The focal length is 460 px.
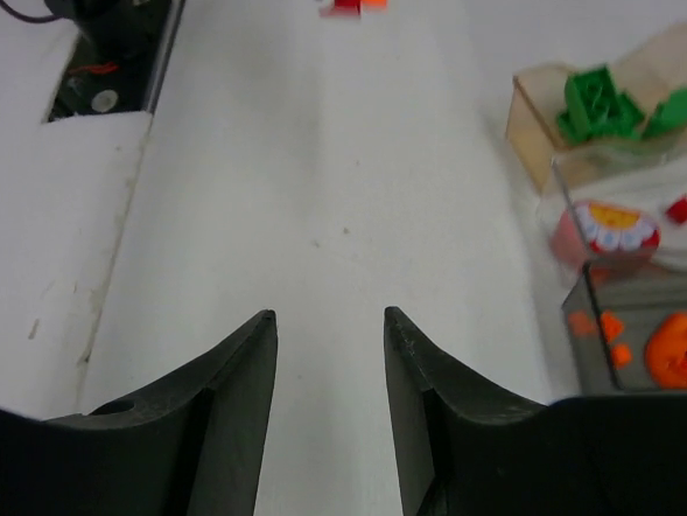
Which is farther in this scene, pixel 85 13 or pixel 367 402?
pixel 85 13

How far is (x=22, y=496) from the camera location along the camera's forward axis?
1.49 inches

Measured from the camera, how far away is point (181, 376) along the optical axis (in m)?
0.091

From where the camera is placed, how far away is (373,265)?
0.368m

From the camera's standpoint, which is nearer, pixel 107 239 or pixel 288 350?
pixel 288 350

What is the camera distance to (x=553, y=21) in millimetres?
454

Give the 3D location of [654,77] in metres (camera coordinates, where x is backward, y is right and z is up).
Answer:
(-0.406, 0.278, 0.161)

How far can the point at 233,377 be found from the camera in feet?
0.299

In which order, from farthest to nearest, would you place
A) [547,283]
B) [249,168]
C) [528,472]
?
[249,168] > [547,283] > [528,472]

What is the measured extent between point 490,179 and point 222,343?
0.326 m

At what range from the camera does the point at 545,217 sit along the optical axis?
36.2 cm

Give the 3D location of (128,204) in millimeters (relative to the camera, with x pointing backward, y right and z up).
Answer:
(-430, -201, 50)

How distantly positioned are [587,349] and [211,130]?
379mm

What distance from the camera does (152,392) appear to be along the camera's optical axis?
0.083 metres

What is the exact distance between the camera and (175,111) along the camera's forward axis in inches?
18.71

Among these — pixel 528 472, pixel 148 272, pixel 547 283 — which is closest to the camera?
pixel 528 472

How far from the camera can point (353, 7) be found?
185mm

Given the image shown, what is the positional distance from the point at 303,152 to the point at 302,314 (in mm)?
158

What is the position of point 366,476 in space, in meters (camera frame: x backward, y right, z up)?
(-0.302, 0.015, -0.144)

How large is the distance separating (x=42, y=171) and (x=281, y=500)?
1.300 ft

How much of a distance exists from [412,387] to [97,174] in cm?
45.8

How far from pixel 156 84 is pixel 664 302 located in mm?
512

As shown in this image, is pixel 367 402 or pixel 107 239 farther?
pixel 107 239
